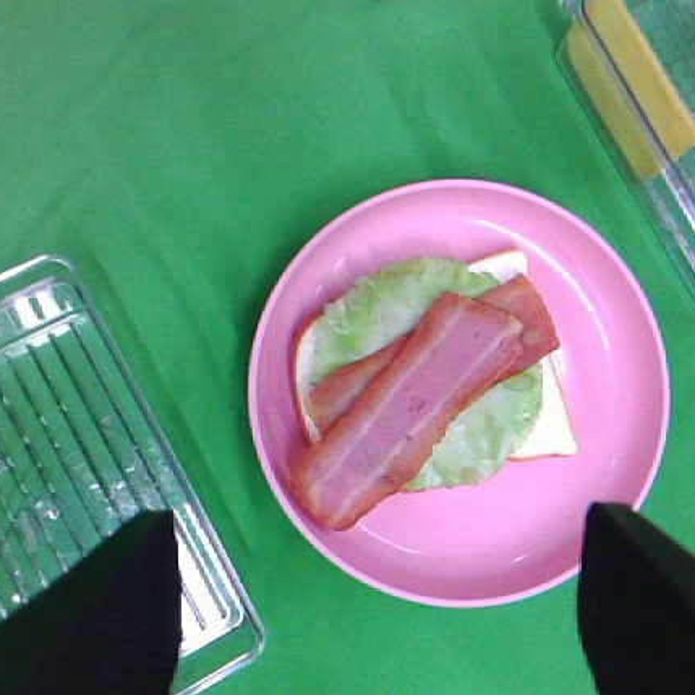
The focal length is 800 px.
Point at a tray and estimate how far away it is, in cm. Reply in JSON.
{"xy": [15, 444], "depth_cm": 38.6}
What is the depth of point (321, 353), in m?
0.383
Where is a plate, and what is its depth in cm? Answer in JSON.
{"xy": [498, 541], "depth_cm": 41.0}
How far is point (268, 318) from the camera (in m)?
0.378
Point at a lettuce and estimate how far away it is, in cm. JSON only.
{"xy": [386, 303], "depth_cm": 38.9}
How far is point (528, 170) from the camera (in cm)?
43.7
